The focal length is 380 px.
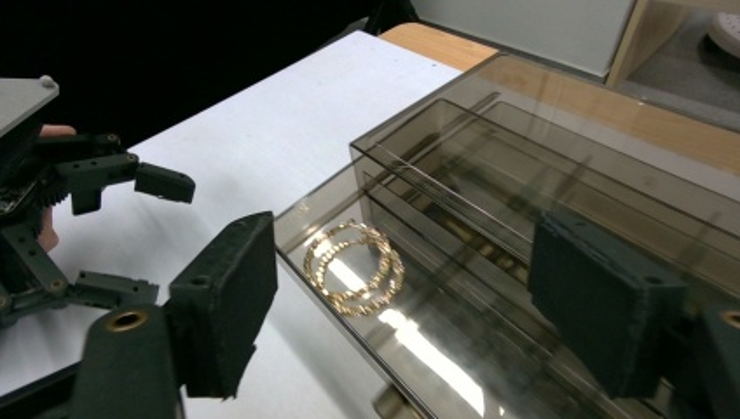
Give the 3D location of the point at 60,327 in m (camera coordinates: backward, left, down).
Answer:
(-0.272, 0.223, 0.085)

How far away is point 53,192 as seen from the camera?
0.235 meters

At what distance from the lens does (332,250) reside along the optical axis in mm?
204

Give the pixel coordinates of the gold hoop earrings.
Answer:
[355, 266]

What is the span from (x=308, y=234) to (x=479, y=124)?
13.7 cm

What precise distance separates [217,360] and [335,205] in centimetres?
14.5

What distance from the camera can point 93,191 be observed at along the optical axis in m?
0.262

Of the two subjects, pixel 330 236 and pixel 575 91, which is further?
pixel 575 91

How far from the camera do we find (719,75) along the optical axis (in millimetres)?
1401

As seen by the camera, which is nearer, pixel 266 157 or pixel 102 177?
pixel 102 177

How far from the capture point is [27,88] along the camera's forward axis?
7.79 inches

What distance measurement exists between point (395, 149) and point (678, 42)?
6.497ft

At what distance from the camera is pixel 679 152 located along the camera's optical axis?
21.3cm

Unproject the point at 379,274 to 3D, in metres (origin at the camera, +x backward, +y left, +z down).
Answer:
(-0.186, -0.005, 0.032)

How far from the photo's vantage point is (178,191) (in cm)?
28.5

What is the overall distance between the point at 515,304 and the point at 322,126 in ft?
0.927

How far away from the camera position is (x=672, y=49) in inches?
60.88

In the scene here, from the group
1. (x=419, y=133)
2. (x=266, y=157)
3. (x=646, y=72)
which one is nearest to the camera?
(x=419, y=133)
